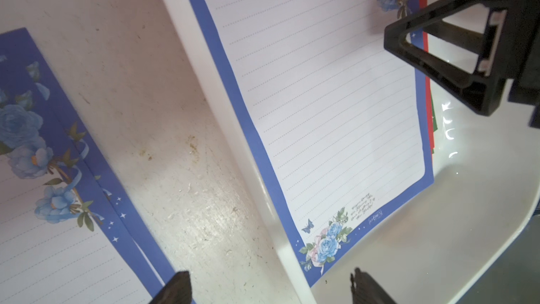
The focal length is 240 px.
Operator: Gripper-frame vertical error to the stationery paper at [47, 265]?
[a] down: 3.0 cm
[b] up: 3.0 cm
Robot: a
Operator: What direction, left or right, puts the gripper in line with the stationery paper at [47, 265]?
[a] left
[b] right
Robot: a
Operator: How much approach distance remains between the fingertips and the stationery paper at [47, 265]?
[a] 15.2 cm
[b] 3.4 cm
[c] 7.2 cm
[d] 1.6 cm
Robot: b
